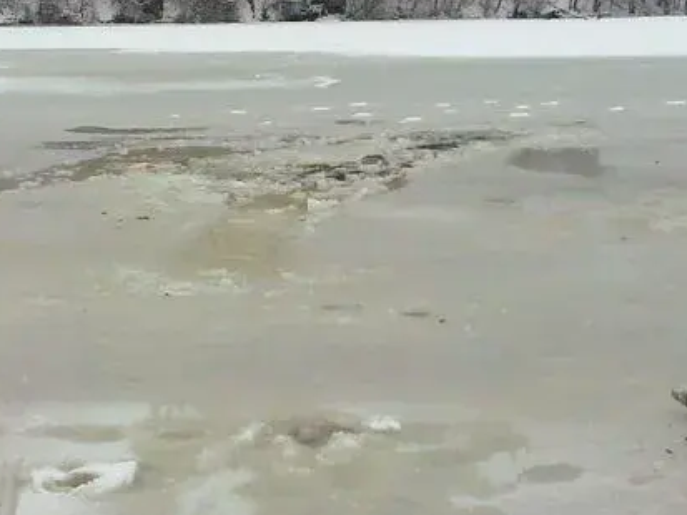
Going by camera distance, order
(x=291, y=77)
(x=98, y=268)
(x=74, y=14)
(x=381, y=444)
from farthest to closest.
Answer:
(x=74, y=14)
(x=291, y=77)
(x=98, y=268)
(x=381, y=444)

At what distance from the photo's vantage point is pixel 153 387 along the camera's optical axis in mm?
3798

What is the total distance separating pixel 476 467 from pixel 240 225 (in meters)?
3.47

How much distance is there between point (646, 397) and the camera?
12.3 ft

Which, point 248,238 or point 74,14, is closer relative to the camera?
point 248,238

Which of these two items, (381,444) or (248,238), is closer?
(381,444)

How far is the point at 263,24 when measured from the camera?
4412 cm

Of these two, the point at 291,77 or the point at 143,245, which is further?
the point at 291,77

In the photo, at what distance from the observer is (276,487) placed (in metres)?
3.04

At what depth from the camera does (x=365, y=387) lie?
3.82 meters

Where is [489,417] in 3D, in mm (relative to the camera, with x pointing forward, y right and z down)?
(3569, 459, 505)

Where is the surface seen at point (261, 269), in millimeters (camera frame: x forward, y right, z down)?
(5437, -390, 62)

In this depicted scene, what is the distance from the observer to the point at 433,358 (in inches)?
163

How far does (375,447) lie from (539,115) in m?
8.98

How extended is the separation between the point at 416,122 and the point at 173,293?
6.70 m

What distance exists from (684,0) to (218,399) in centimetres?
6235

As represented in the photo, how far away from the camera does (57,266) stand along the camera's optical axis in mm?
5482

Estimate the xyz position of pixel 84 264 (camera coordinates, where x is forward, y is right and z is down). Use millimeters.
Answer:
(5523, -1263, 38)

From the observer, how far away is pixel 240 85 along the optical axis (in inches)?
615

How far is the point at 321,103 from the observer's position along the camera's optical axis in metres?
13.1

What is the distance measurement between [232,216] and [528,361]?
2943 millimetres

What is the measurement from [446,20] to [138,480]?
46.3 meters

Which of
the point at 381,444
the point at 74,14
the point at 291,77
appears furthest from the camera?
the point at 74,14
